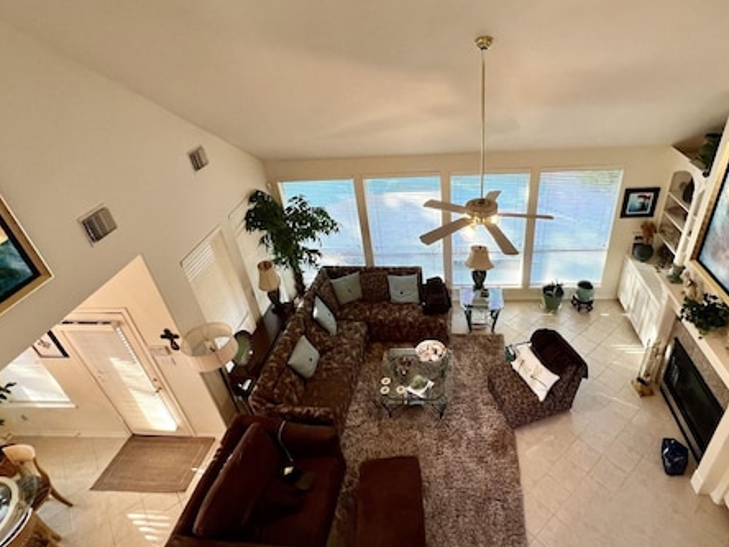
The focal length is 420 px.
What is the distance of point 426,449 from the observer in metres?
4.69

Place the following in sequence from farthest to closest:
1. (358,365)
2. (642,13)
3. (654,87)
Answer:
(358,365), (654,87), (642,13)

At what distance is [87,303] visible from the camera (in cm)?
452

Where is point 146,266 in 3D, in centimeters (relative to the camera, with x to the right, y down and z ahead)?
(-188, -6, 410)

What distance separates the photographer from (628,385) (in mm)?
4927

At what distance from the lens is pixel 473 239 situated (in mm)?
6600

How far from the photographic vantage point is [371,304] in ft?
21.1

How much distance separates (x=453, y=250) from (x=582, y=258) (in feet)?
6.63

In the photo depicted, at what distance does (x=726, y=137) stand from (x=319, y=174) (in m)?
4.98

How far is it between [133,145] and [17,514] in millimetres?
3255

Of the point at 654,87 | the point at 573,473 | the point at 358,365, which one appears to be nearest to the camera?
the point at 654,87

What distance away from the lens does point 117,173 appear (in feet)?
12.3

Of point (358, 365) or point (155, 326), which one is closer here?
point (155, 326)

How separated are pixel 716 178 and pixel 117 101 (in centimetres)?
534

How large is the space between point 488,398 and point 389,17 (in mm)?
4235

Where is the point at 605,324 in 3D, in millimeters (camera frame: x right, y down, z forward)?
(3621, 763, 5896)

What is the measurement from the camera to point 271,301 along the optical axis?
6603mm

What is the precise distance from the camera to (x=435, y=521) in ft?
13.2

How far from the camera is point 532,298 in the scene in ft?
22.2

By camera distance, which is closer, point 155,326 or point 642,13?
point 642,13

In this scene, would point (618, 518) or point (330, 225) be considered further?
point (330, 225)

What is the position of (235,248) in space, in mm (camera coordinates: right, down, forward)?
(-1604, -327, 5802)

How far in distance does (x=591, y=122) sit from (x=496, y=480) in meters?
4.03
